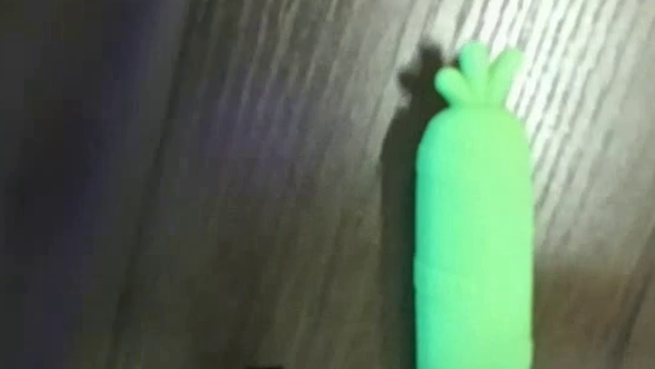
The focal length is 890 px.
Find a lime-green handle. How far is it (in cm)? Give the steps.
Location: (473, 282)
Edges: (416, 301), (530, 302)
Size in pixels = √((530 − 416)² + (302 − 301)²) = 114 px
Actual size ≈ 2.0 cm
Distance from the camera = focal length × actual size / size in pixels = 890 × 2.0 / 114 = 15.6 cm
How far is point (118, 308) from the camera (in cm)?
16.0
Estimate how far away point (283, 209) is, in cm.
16.2
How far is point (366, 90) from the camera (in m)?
0.16
